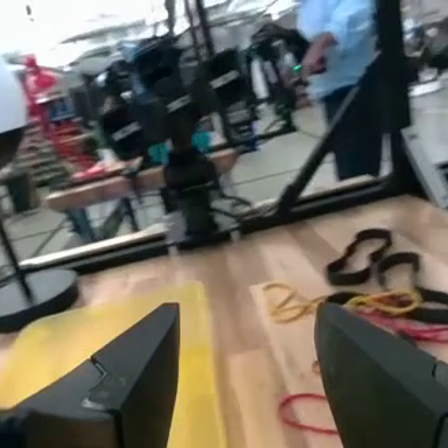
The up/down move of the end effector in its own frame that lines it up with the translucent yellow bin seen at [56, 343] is 19.2cm down.
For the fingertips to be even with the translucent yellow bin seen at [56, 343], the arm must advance 30.0cm.
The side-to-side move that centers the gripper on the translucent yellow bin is 17.7cm to the left.
